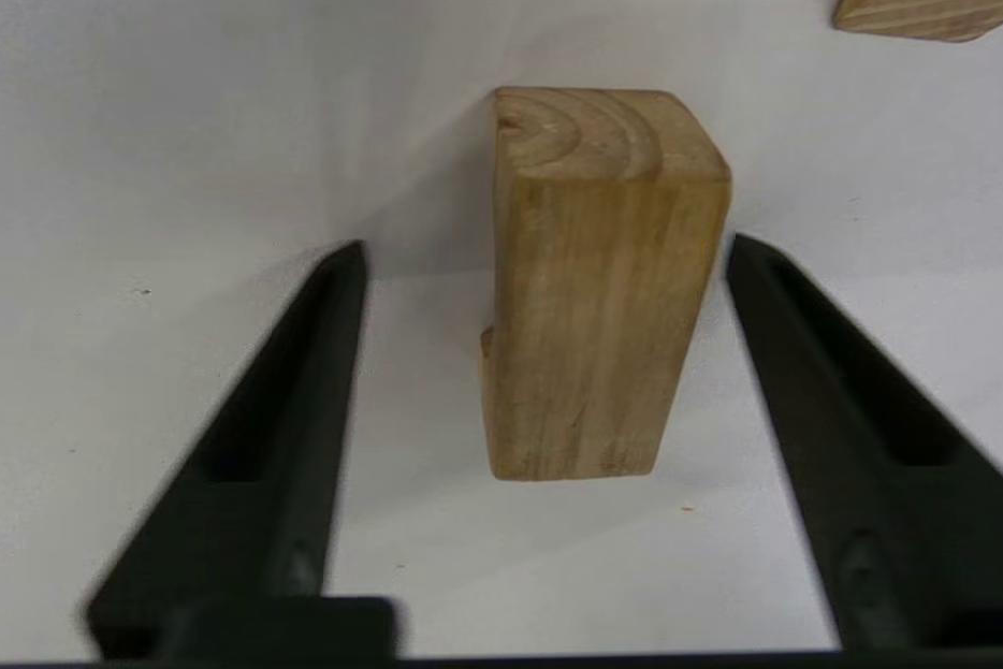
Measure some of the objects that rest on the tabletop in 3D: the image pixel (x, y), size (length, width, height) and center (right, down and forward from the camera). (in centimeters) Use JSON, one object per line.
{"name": "wooden block", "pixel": [611, 206], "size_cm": [5.9, 3.0, 3.0], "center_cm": [1.2, -0.8, 11.3]}

